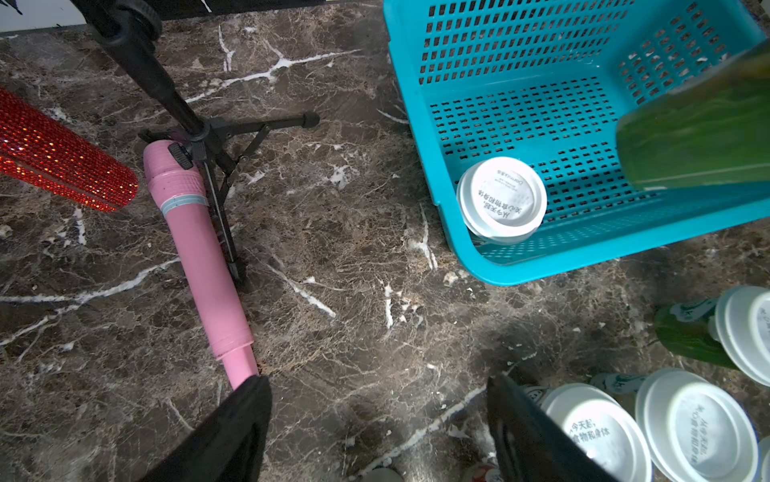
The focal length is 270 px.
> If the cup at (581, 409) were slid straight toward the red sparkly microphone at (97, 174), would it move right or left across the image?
left
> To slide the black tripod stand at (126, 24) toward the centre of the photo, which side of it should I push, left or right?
left
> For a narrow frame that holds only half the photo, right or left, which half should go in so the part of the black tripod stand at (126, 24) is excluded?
right
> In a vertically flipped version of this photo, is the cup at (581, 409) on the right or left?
right
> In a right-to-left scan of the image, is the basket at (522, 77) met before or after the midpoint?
before
